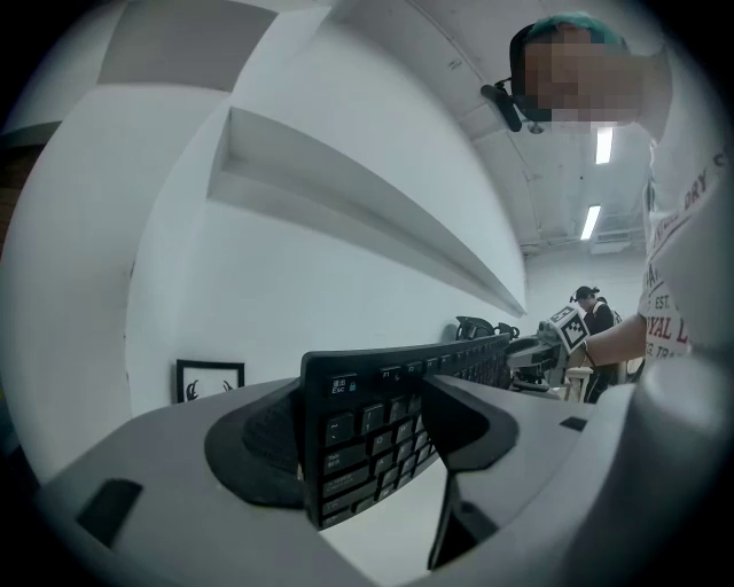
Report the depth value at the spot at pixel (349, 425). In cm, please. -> 8.1
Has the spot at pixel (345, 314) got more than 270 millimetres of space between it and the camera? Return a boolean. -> true
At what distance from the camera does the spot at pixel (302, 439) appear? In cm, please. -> 6.9
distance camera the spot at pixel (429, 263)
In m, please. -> 0.822
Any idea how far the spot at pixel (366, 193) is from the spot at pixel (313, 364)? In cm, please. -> 54.1
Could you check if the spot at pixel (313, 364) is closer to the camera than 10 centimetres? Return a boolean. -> true
